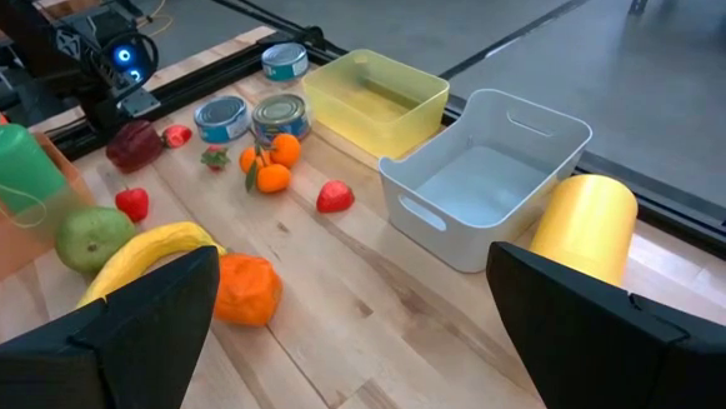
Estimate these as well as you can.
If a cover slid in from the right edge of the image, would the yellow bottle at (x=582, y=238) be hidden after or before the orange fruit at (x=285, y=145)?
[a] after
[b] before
b
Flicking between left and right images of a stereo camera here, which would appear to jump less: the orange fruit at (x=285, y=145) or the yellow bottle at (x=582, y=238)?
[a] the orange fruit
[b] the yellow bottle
a
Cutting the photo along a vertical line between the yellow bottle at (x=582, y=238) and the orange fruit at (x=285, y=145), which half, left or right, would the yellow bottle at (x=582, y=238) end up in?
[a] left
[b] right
b
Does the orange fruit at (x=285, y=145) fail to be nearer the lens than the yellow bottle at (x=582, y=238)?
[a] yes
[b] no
a
